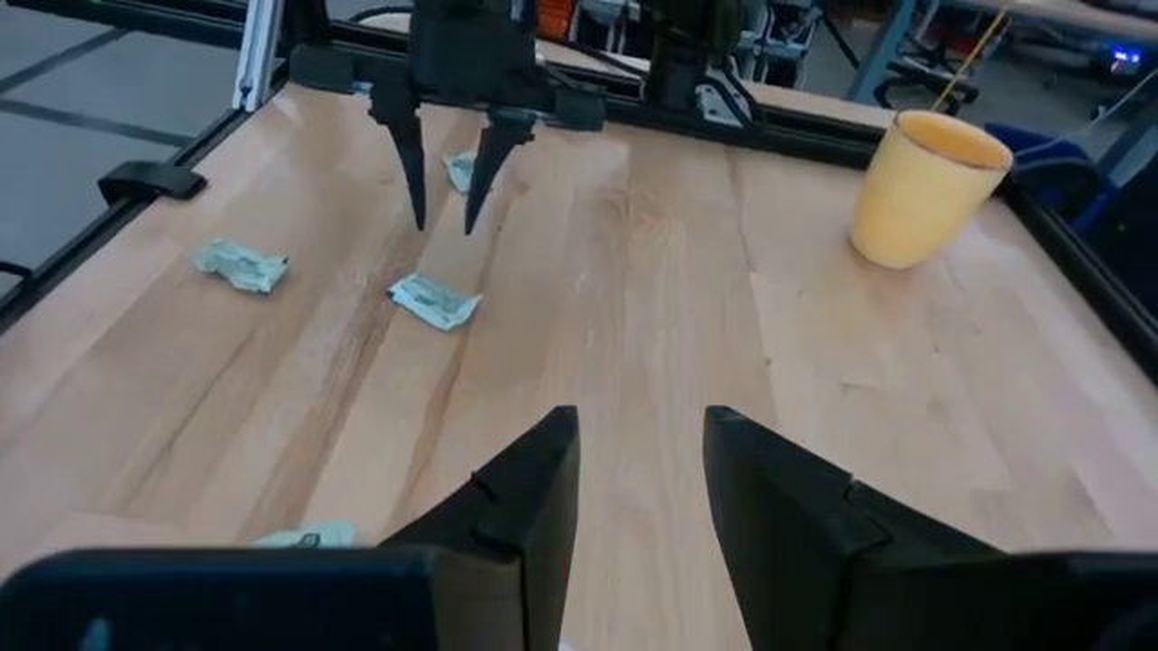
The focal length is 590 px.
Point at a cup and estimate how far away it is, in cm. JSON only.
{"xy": [938, 165], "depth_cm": 40.9}
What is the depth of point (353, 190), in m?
0.438
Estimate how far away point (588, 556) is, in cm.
27.3
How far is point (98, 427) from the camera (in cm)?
28.0
